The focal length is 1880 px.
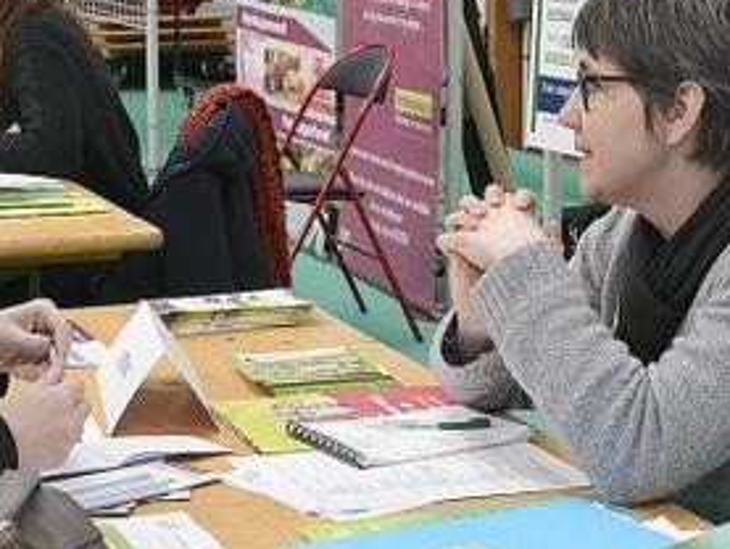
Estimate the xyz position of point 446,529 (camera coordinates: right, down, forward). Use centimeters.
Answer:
(8, 24, 180)

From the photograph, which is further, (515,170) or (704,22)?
(515,170)

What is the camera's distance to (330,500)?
1.90 metres

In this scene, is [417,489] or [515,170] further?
[515,170]

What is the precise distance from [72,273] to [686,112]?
6.92 ft

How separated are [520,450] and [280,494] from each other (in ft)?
1.01

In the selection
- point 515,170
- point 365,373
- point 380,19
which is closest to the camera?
point 365,373

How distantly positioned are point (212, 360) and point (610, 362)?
29.8 inches

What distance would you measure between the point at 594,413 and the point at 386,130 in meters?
3.92

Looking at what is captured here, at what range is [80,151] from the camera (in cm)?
402

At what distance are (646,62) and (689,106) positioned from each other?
0.21ft

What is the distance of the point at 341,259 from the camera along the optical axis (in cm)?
586

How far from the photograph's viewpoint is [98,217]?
3438 mm

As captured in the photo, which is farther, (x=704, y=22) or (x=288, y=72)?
(x=288, y=72)

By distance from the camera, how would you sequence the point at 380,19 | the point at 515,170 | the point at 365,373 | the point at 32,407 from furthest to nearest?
the point at 515,170 → the point at 380,19 → the point at 365,373 → the point at 32,407

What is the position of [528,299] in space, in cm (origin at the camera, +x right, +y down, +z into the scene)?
(17, 2, 192)

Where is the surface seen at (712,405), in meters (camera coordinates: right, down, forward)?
(0.33, 0.12, 1.82)

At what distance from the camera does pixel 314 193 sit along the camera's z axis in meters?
5.49

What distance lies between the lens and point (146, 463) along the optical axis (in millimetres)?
2010

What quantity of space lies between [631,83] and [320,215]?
3754mm

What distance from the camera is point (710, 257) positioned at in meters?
1.95

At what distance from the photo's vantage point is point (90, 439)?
210 centimetres

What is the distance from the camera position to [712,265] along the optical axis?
1947mm
